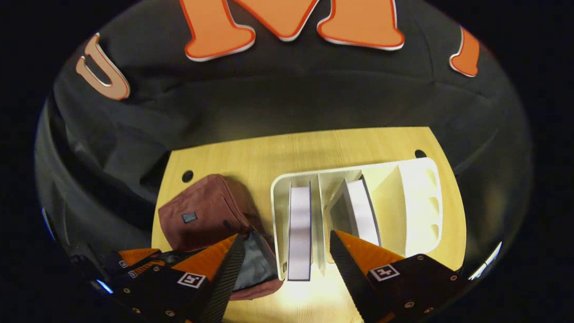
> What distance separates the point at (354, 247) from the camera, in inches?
around 4.1in
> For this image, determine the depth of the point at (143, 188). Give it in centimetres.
around 51.1cm
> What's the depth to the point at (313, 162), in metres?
around 0.509m
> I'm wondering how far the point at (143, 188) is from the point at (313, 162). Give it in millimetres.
around 701mm
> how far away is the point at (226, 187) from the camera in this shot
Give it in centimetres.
around 36.8cm
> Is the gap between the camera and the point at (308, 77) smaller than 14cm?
no
